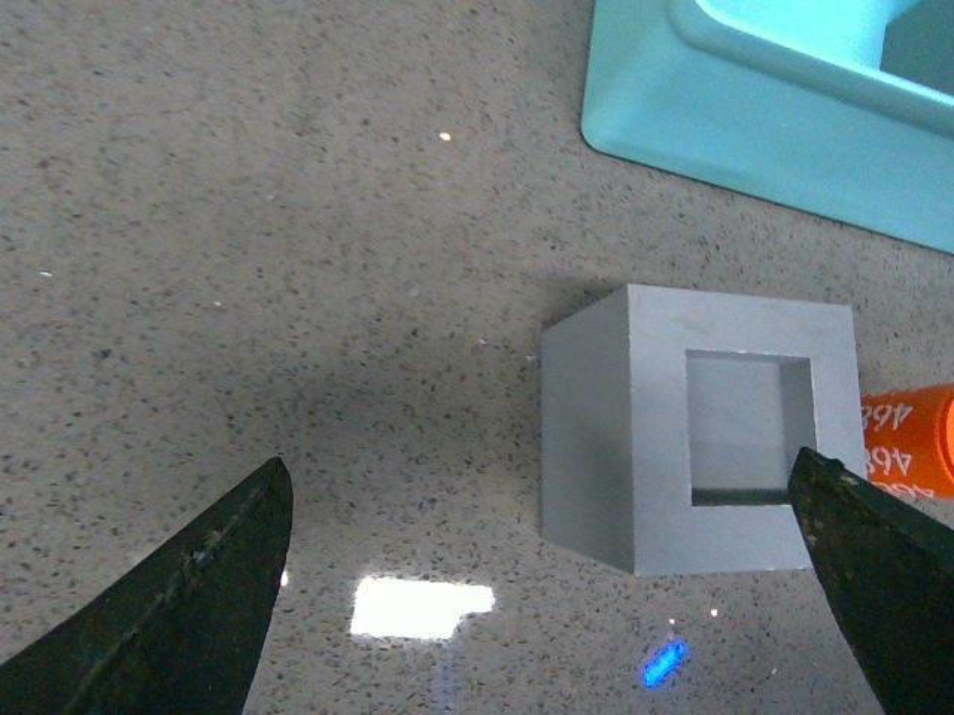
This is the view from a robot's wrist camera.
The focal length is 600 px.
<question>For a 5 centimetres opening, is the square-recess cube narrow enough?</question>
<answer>Nope</answer>
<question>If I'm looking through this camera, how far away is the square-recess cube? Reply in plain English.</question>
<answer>It's about 18.3 centimetres away.</answer>
